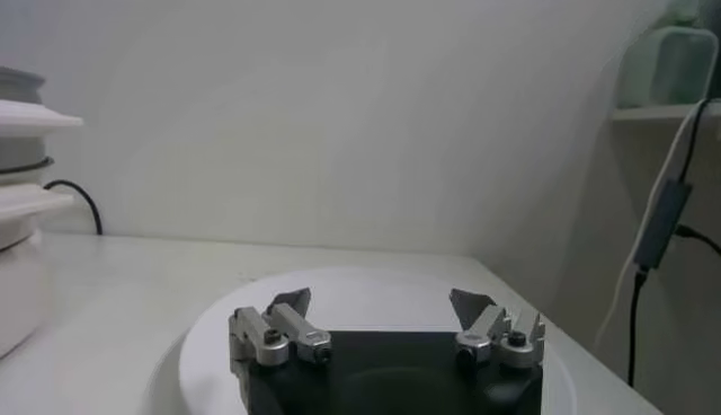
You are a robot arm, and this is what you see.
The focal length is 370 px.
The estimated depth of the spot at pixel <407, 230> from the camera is 0.650 m.
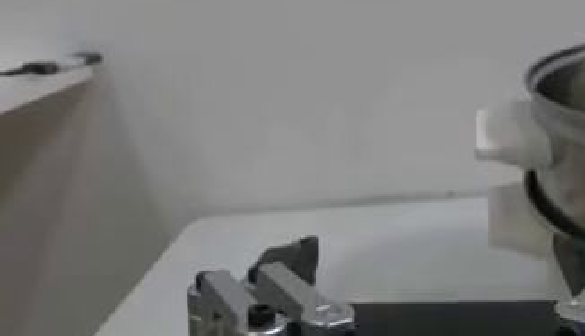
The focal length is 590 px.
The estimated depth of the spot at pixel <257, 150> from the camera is 0.760 m.
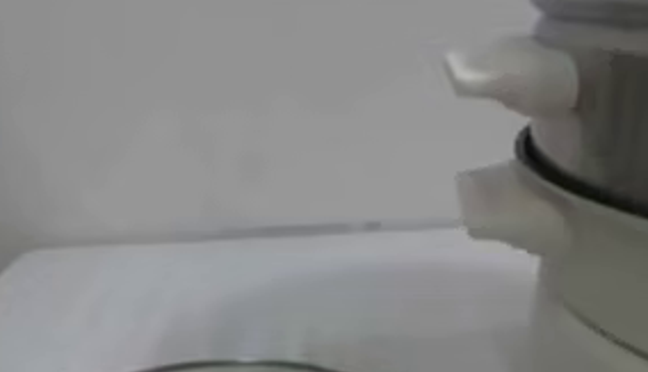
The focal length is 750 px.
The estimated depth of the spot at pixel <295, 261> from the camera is 0.631 m.
